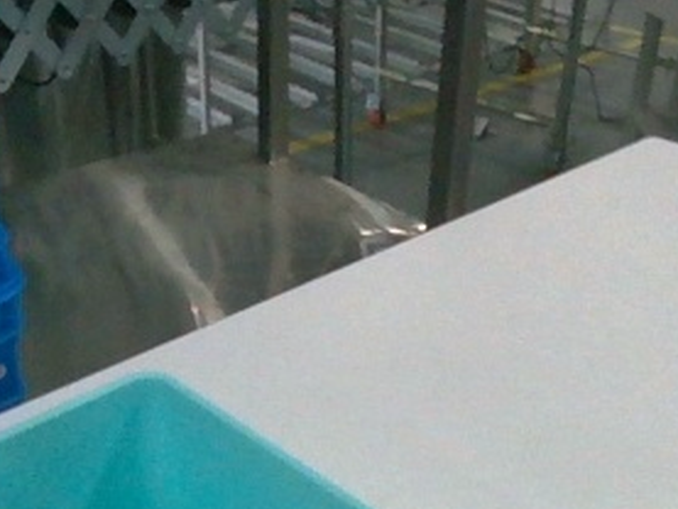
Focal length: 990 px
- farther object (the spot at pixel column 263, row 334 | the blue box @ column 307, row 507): The spot at pixel column 263, row 334
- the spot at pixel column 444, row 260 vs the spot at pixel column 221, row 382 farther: The spot at pixel column 444, row 260
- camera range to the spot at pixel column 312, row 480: 33.3 centimeters
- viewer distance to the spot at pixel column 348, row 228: 142.4 centimeters
